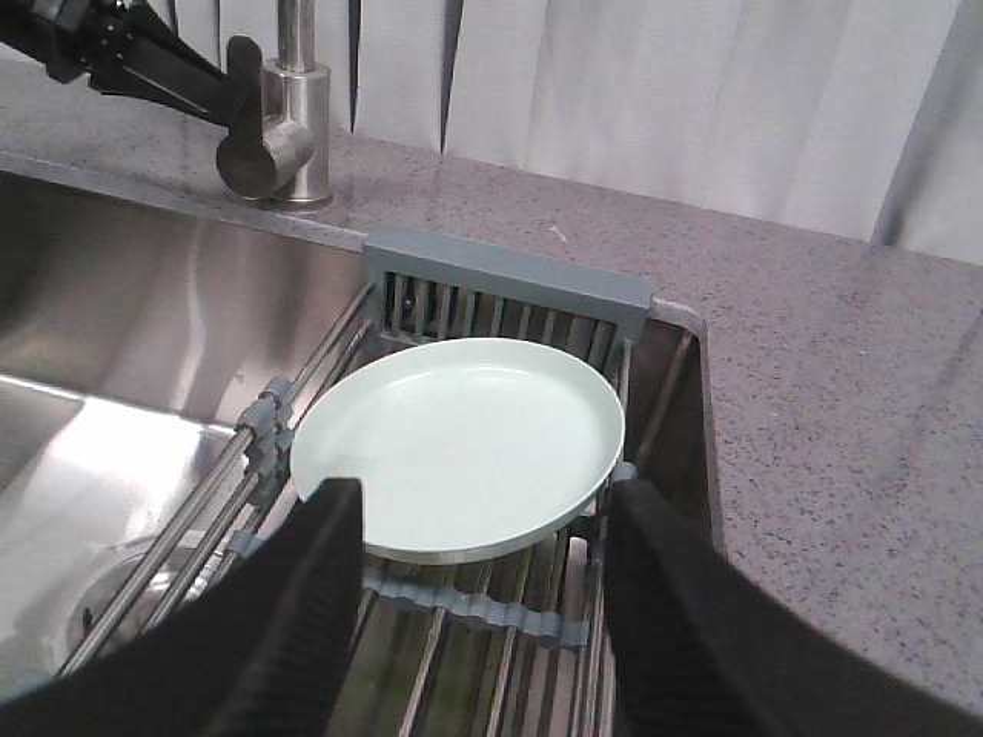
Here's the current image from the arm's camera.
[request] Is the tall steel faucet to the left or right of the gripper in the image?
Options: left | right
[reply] left
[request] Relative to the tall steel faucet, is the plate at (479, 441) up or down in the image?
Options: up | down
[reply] down
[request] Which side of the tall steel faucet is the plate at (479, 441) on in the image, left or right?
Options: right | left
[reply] right
